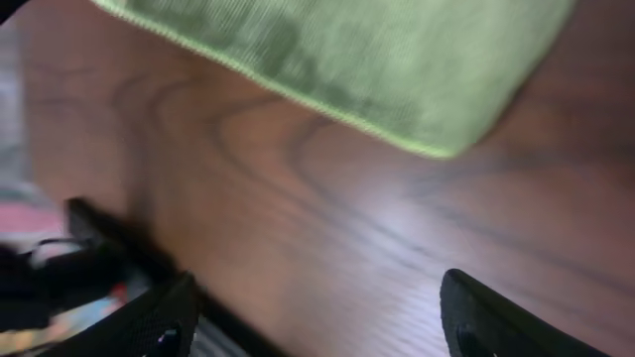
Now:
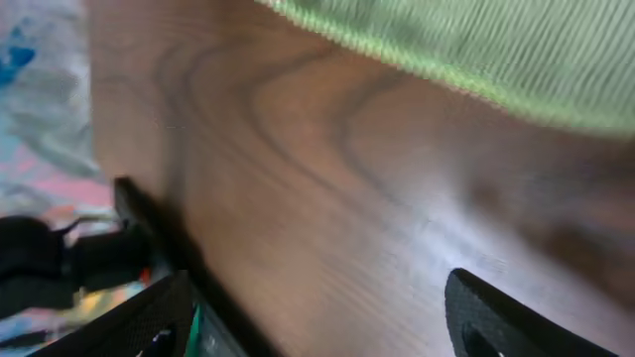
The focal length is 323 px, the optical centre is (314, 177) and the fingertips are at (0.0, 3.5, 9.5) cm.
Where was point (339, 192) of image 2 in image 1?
[299, 201]
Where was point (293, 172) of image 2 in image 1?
[259, 185]
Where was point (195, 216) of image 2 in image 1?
[166, 230]
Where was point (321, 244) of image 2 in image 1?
[292, 242]
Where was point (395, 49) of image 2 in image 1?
[325, 104]
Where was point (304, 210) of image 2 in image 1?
[273, 216]
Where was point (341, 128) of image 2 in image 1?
[295, 152]
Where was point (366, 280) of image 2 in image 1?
[327, 264]
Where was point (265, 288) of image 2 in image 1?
[241, 282]
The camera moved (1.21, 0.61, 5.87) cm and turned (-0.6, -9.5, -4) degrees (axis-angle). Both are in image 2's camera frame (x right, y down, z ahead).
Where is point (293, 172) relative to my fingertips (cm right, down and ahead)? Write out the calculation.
In image 1: (259, 185)
Lens distortion: small
Without the rotation = (259, 185) rotated by (0.6, 9.5, 4) degrees = (313, 180)
Disparity in x = 313 − 293 = 20 px
Pixels from centre = 313 − 314 = -1 px
Depth = (focal length × move right − pixels from centre × move ahead) ÷ disparity = (323 × 1.21 − (-1) × 5.87) ÷ 20 = (390.83 − (-5.87)) ÷ 20 = 396.7 ÷ 20 = 19.8 cm
Right of the camera = (x − centre x) × depth ÷ focal length = (293 − 314) × 19.8 ÷ 323 = -1.3 cm
Down from the camera = (y − centre y) × depth ÷ focal length = (172 − 177) × 19.8 ÷ 323 = -0.3 cm
From the fingertips = (right, down, depth) − fingertips = (-1.3, -0.3, 19.8) − (0.0, 3.5, 9.5) = (-1.3, -3.8, 10.3) cm
Between the fingers? no
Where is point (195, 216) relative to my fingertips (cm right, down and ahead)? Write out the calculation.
In image 1: (166, 230)
Lens distortion: small
Without the rotation = (166, 230) rotated by (0.6, 9.5, 4) degrees = (224, 215)
Disparity in x = 224 − 195 = 29 px
Pixels from centre = 224 − 314 = -90 px
Depth = (focal length × move right − pixels from centre × move ahead) ÷ disparity = (323 × 1.21 − (-90) × 5.87) ÷ 29 = (390.83 − (-528.3)) ÷ 29 = 919.13 ÷ 29 = 31.7 cm
Right of the camera = (x − centre x) × depth ÷ focal length = (195 − 314) × 31.7 ÷ 323 = -11.7 cm
Down from the camera = (y − centre y) × depth ÷ focal length = (216 − 177) × 31.7 ÷ 323 = 3.8 cm
From the fingertips = (right, down, depth) − fingertips = (-11.7, 3.8, 31.7) − (0.0, 3.5, 9.5) = (-11.7, 0.3, 22.2) cm
Between the fingers? no
